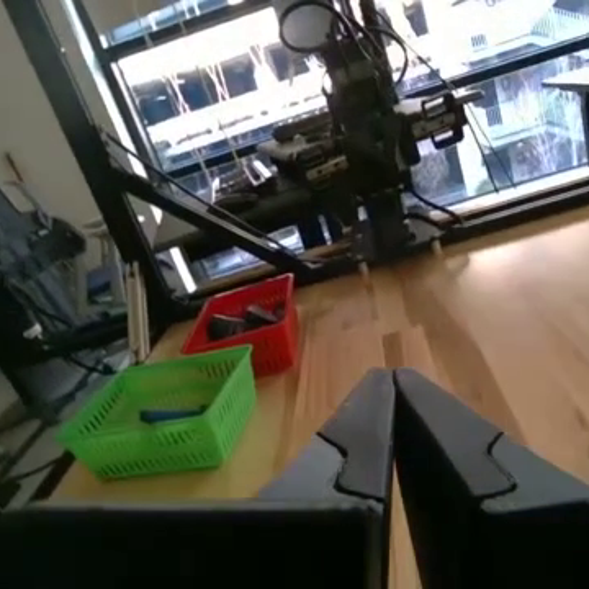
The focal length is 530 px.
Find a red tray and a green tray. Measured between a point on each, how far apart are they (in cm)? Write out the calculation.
Red tray: pixel (274, 341), depth ≈ 53.2 cm
Green tray: pixel (125, 449), depth ≈ 42.9 cm
Offset in the image plane ≈ 13.4 cm
Depth offset = 53.2 - 42.9 = 10.3 cm
Straight-line distance = sqrt(offset in the image plane^2 + depth offset^2) = sqrt(13.4^2 + 10.3^2) = 16.9 cm
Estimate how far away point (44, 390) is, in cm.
281.1
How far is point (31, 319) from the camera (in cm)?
81.6
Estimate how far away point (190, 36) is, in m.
3.340
